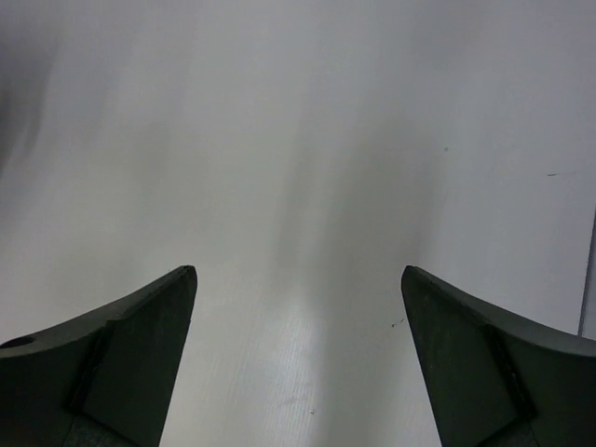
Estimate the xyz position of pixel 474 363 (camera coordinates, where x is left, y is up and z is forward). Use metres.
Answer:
(-0.043, -0.034, 0.089)

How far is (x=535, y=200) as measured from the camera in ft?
1.234

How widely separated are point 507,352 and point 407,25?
0.432 metres

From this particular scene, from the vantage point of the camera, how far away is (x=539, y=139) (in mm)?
384

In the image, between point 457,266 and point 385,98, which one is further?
point 385,98

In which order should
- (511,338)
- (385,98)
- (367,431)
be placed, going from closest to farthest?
(511,338), (367,431), (385,98)

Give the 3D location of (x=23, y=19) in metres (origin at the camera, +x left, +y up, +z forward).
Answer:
(0.353, 0.265, 0.459)

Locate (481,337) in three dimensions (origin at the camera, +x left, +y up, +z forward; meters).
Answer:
(-0.042, -0.026, 0.085)

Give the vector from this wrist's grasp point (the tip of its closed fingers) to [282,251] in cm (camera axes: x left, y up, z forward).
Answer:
(1.9, -0.7, 24.2)

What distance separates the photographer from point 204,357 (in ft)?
1.263

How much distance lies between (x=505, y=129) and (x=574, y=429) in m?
0.396

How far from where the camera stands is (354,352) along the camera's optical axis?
0.372 meters

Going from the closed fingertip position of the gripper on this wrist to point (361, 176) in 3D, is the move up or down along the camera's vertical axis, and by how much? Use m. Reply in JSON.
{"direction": "up", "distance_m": 0.075}

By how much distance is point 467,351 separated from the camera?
0.306ft

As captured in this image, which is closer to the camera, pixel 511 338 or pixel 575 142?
pixel 511 338

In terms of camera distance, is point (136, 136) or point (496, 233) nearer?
point (496, 233)

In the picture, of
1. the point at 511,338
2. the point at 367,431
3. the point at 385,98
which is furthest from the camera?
the point at 385,98

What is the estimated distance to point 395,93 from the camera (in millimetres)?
404

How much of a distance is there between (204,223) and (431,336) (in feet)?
1.066

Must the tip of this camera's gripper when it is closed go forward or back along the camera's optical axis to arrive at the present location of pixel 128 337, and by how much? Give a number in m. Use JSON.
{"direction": "back", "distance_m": 0.056}

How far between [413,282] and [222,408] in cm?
31.8

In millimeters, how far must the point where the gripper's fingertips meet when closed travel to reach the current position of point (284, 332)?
249

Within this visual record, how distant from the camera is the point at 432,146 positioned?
1.287ft

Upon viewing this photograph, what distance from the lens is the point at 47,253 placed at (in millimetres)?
416

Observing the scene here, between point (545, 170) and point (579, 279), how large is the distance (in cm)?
11.6

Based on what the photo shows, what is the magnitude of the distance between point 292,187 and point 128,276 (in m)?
0.208

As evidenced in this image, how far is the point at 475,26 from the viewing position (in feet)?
1.332
